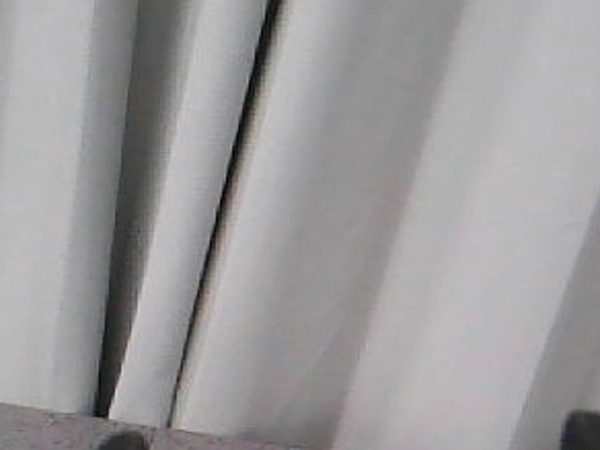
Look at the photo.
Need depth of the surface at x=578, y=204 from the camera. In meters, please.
0.625
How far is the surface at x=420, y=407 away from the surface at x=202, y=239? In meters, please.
0.203
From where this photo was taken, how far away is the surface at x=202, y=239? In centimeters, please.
64.8
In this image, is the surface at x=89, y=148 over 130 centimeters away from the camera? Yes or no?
No.
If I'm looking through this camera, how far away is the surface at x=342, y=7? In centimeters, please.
59.0
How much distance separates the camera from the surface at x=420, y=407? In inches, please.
28.2
